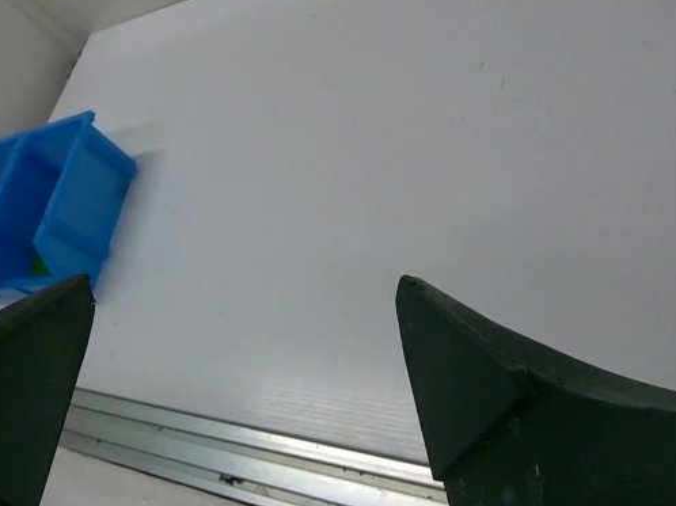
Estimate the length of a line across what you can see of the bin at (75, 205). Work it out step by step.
Actual size: about 25.8 cm
Edges: (0, 293), (60, 120)
Apparent size = sqrt((60 - 0)^2 + (293 - 120)^2) = 183 px
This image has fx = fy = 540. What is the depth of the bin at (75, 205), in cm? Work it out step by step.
Depth = focal length * actual size / apparent size = 540 * 25.8 / 183 = 76.1 cm
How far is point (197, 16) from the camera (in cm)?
92.8
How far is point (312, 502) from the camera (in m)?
0.448
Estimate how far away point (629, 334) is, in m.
0.383
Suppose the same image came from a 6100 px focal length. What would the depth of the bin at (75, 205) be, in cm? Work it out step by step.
Depth = focal length * actual size / apparent size = 6100 * 25.8 / 183 = 860.0 cm
